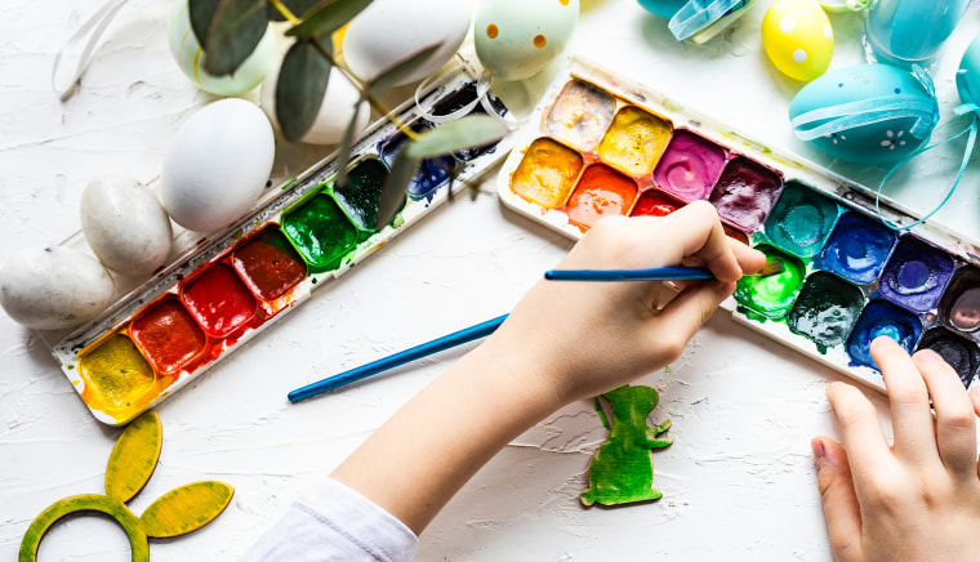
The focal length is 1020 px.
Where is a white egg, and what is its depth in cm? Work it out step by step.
Position in the image: (217, 165)
Edge pixels: (182, 226), (252, 103)
Size in the image = √((252 − 182)² + (226 − 103)²) = 142 px
Real size ≈ 5.5 cm
Depth = focal length × real size ÷ size in the image = 1020 × 5.5 ÷ 142 = 39.5 cm
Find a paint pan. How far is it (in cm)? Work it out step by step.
Position in the image: (258, 266)
Edge pixels: (80, 393), (498, 103)
Size in the image = √((498 − 80)² + (393 − 103)²) = 509 px
Real size ≈ 21.3 cm
Depth = focal length × real size ÷ size in the image = 1020 × 21.3 ÷ 509 = 42.7 cm
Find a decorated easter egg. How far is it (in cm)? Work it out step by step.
Position in the image: (865, 112)
Edge pixels: (789, 115), (938, 110)
Size in the image = √((938 − 789)² + (115 − 110)²) = 149 px
Real size ≈ 5.7 cm
Depth = focal length × real size ÷ size in the image = 1020 × 5.7 ÷ 149 = 39.0 cm
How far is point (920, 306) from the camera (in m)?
0.414
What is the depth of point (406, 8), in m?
0.386
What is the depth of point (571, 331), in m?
0.378
